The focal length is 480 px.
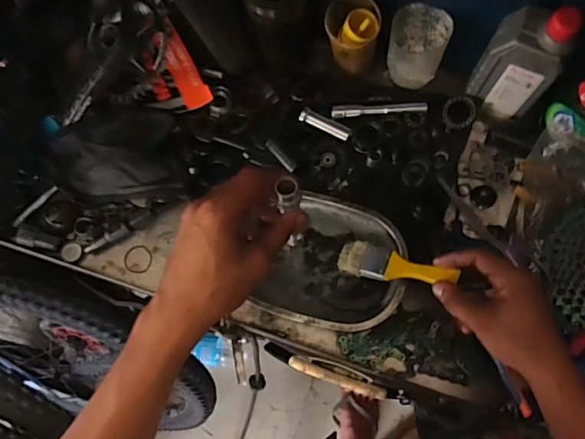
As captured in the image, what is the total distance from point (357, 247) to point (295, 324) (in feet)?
0.40

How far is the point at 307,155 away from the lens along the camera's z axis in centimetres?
63.2

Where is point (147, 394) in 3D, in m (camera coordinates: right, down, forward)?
(-0.101, 0.123, 0.335)

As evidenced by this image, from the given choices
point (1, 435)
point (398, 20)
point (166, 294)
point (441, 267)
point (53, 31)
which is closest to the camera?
point (166, 294)

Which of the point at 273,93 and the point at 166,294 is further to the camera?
the point at 273,93

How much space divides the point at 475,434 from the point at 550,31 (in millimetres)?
843

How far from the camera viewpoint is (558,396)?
39.9 cm

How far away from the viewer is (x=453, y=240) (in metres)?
0.60

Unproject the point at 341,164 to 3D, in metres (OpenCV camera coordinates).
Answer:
(0.064, -0.071, 0.629)

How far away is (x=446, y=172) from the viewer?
0.62 metres

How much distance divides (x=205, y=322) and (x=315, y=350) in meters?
0.26

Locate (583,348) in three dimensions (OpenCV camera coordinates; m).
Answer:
(0.320, 0.142, 0.511)

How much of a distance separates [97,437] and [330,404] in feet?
3.58

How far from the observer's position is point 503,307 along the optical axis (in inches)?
17.06

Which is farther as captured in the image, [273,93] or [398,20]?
[273,93]

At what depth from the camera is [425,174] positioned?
628mm

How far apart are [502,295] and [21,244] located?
568 mm

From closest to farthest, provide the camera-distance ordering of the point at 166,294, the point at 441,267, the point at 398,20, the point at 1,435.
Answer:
the point at 166,294 → the point at 441,267 → the point at 398,20 → the point at 1,435

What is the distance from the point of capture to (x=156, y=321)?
0.35 m

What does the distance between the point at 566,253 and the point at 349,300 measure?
0.868ft

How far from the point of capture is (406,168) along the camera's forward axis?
0.63 m

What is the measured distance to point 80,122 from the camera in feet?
2.06

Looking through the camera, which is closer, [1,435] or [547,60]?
[547,60]
